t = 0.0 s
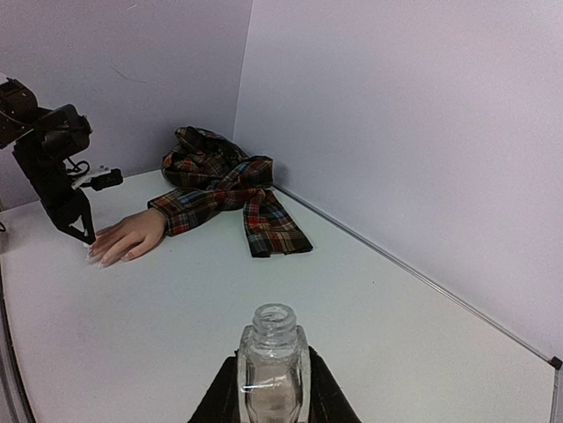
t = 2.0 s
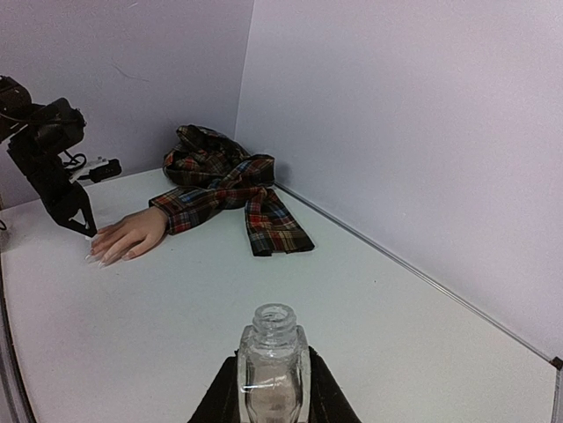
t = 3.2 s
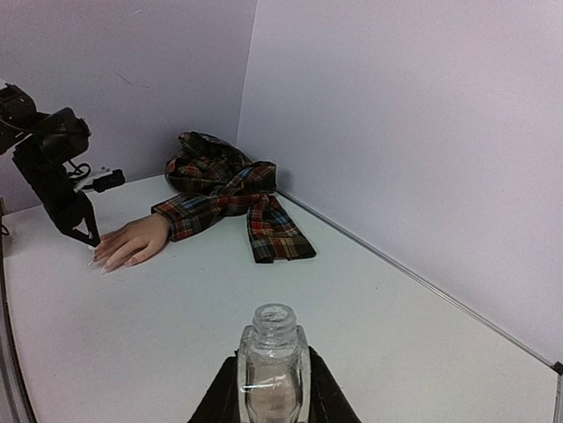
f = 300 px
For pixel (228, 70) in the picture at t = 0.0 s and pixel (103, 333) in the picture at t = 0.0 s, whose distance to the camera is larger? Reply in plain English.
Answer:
Pixel (228, 70) in the picture at t = 0.0 s is the more distant one.
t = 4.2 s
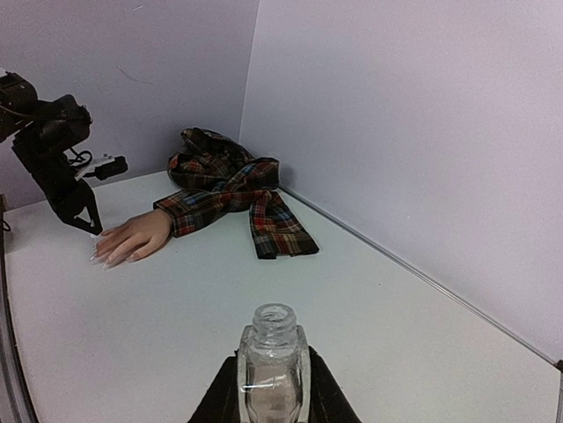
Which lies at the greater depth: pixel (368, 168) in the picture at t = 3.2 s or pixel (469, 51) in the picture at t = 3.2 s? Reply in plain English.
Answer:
Pixel (368, 168) in the picture at t = 3.2 s sits farther back.
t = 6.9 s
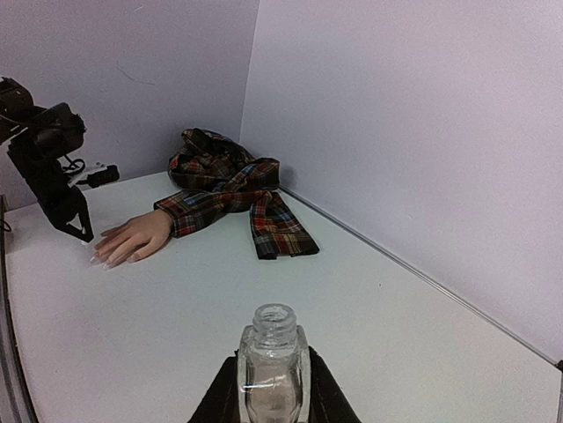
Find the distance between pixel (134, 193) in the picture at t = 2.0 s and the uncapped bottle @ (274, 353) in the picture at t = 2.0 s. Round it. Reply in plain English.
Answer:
71 cm
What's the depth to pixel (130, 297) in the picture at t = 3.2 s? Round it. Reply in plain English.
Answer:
The depth is 45 cm.
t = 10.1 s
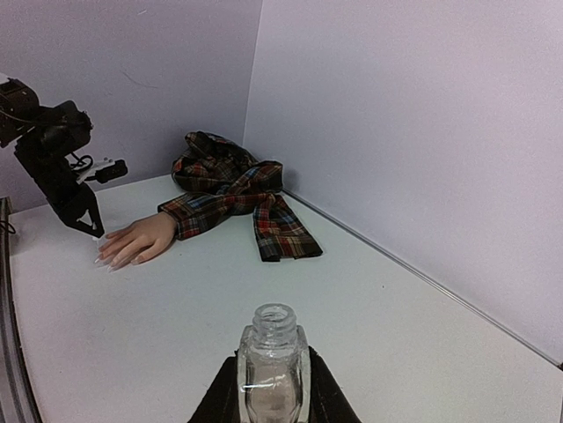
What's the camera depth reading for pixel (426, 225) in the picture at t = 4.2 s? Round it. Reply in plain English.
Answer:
61 cm.
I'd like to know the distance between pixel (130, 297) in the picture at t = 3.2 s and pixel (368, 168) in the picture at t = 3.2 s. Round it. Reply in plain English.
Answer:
~57 cm
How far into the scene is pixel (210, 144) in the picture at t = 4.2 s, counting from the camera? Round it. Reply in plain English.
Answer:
Maybe 83 cm.
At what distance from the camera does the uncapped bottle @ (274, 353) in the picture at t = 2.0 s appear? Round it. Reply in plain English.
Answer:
Roughly 8 cm from the viewpoint.
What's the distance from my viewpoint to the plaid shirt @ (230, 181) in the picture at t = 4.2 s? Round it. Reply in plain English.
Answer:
Looks like 73 cm.
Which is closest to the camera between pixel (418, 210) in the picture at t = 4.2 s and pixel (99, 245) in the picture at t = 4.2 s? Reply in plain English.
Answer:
Pixel (99, 245) in the picture at t = 4.2 s is closest.
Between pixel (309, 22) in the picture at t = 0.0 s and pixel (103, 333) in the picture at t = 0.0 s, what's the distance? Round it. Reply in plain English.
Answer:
Best guess: 81 cm.
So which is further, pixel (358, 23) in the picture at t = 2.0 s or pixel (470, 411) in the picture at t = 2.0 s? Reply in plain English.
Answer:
It's pixel (358, 23) in the picture at t = 2.0 s.
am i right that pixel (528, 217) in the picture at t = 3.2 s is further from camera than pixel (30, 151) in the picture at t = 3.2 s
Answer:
yes
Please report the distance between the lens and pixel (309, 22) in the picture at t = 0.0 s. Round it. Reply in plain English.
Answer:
68 cm or so.
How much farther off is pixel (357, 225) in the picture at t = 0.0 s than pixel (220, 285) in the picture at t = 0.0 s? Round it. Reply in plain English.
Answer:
24 cm more distance.
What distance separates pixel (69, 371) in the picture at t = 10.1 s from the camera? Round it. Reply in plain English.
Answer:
Approximately 30 cm.
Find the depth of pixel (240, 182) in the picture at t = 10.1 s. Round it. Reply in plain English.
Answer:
74 cm, roughly.
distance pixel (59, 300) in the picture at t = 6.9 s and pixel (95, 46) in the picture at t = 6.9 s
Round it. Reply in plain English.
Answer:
About 55 cm.
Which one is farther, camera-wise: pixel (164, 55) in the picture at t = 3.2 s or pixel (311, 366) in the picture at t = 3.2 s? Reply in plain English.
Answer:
Pixel (164, 55) in the picture at t = 3.2 s is further away.
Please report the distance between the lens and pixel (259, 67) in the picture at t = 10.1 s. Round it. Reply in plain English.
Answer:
About 87 cm.
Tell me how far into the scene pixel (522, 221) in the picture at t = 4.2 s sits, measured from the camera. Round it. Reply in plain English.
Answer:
45 cm or so.
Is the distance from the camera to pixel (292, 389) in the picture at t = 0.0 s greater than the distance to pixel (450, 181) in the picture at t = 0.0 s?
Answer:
no
